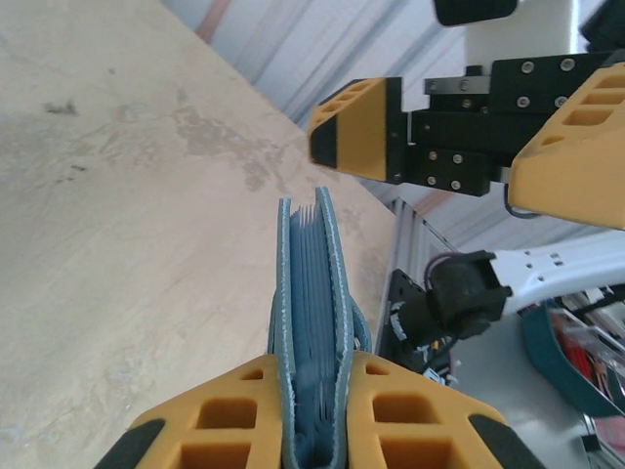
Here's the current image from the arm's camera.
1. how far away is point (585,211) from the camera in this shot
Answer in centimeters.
approximately 11.4 centimeters
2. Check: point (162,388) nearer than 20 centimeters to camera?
no
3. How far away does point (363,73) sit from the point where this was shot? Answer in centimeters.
approximately 65.3 centimeters
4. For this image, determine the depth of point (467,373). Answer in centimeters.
approximately 57.4 centimeters
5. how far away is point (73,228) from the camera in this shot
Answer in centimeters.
approximately 32.0 centimeters
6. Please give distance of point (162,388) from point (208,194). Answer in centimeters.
approximately 21.9 centimeters
